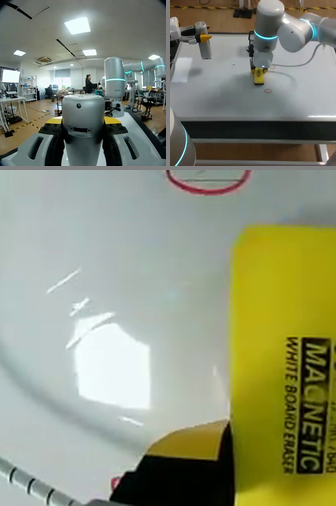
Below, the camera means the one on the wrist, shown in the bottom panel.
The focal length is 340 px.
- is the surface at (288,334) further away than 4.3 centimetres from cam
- Yes.
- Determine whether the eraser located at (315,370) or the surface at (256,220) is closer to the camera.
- The eraser located at (315,370).
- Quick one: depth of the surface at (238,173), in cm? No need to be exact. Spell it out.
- Twelve centimetres.
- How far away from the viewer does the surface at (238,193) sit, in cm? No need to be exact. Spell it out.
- Twelve centimetres.
